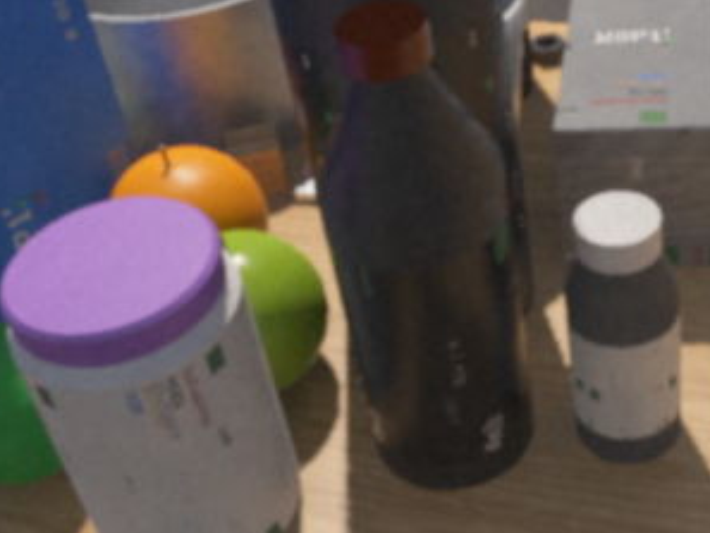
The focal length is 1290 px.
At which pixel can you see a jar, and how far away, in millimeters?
[154, 386], 424 millimeters

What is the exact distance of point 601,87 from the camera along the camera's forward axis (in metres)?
0.565

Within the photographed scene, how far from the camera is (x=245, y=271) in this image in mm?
527

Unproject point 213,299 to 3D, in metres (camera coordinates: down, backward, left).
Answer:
(0.011, -0.432, 0.046)

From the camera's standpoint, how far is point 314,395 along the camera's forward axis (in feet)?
1.835

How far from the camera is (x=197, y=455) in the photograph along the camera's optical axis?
1.469ft

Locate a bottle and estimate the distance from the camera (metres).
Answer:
(424, 259), 0.430 metres

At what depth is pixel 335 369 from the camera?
0.569m

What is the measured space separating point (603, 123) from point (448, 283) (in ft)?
0.475

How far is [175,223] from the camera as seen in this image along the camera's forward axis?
1.476 feet

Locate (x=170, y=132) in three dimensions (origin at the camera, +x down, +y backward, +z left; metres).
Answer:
(-0.071, -0.692, 0.097)

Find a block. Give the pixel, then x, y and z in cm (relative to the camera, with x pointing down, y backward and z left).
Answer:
(259, 156), at (-5.6, -66.4, 4.8)

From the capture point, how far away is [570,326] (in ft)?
1.550

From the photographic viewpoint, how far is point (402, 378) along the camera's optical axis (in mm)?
469
